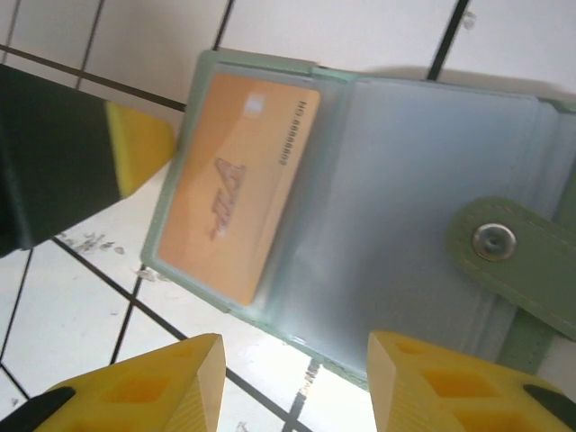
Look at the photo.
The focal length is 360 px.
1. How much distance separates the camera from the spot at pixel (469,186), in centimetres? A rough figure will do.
approx. 11 centimetres
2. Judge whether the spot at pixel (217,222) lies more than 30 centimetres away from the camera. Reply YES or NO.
NO
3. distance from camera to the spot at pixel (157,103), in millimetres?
approx. 182 millimetres
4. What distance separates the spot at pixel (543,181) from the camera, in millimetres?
approx. 103 millimetres
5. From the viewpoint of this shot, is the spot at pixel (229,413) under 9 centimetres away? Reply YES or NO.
NO
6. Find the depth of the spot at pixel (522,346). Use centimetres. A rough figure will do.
approx. 10 centimetres
